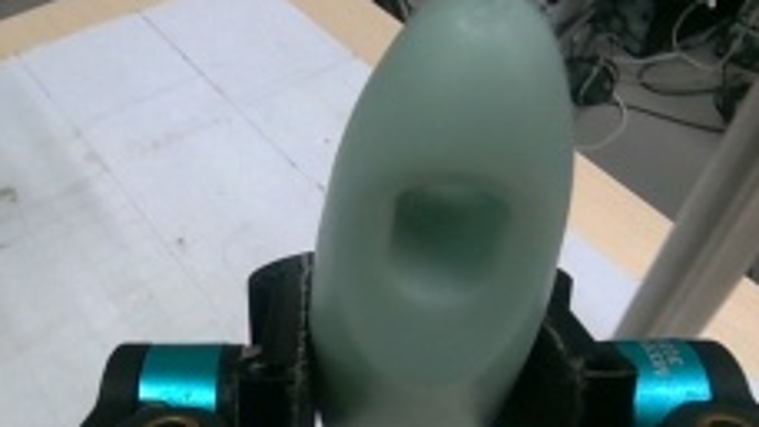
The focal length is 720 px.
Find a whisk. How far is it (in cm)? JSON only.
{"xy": [442, 223], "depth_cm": 7.7}
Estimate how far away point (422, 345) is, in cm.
8.3
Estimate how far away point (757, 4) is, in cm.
160.5
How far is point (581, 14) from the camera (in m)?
1.798
